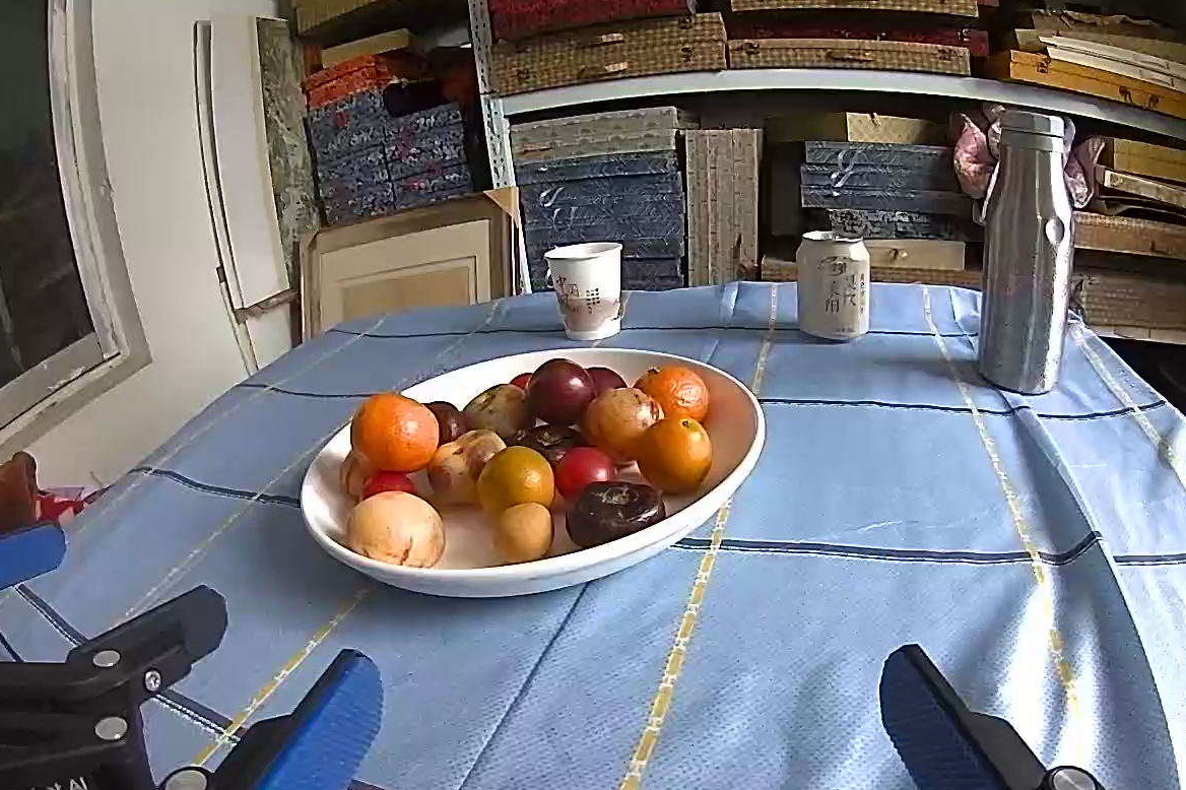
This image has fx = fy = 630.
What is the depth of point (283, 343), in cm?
152.6
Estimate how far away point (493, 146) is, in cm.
131.9
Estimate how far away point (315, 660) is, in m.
0.246
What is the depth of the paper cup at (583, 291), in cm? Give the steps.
Real span ≈ 6.0 cm
Edges: (555, 292), (620, 291)
Span in the image = sqrt((620 - 555)^2 + (292 - 291)^2) = 65 px
Distance from the camera = focal length * real span / span in the image = 630 * 6.0 / 65 = 58.2 cm
